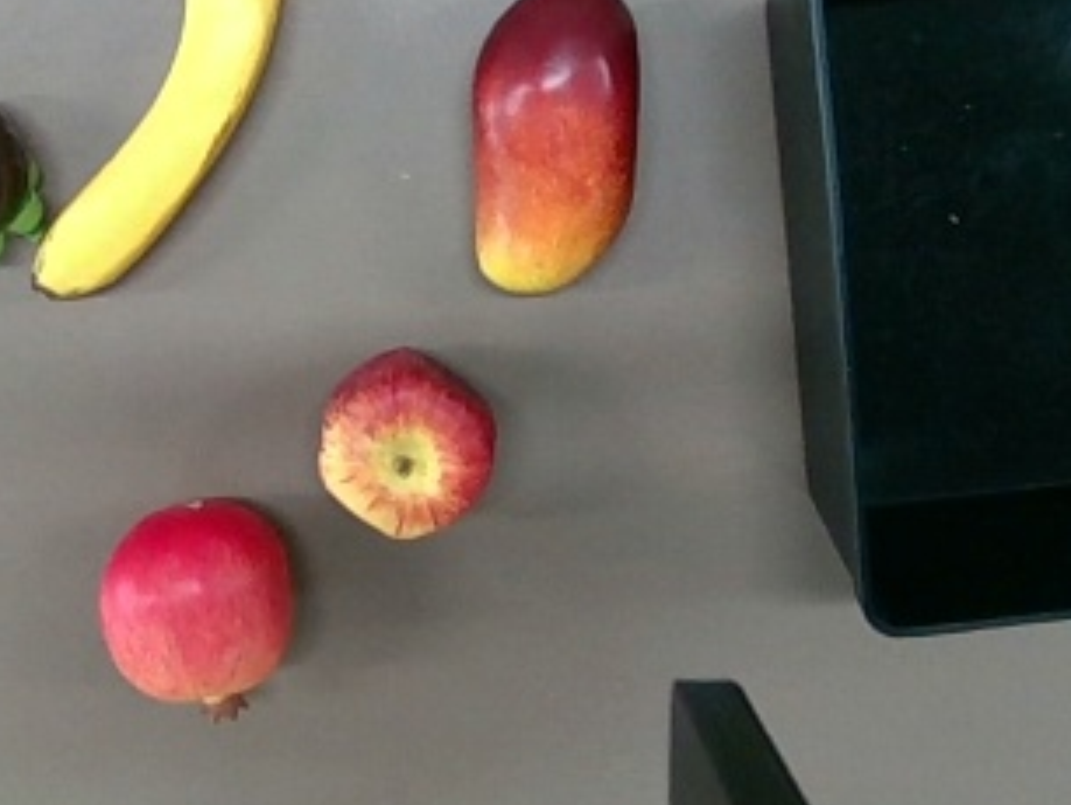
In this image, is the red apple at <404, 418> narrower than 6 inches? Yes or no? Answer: yes
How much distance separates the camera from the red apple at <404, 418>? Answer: 20 inches
